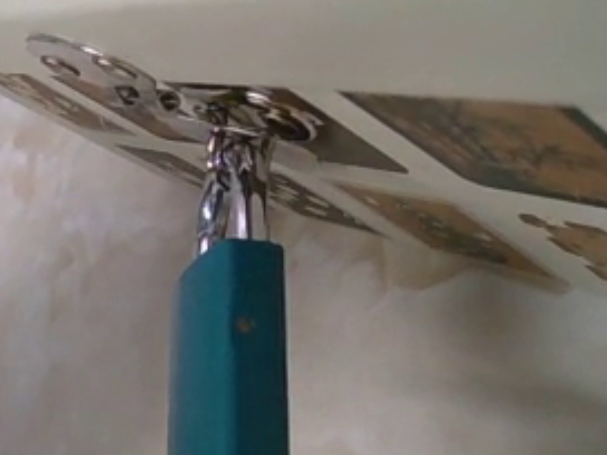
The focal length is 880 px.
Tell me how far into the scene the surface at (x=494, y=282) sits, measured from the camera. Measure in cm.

13.9 cm

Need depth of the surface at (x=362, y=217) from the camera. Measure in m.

0.148 m

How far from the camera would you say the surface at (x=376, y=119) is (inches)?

3.3 in

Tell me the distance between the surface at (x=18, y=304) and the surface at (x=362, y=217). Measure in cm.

16.2 cm

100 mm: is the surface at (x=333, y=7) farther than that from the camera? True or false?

false

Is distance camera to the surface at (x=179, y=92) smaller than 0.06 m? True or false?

false

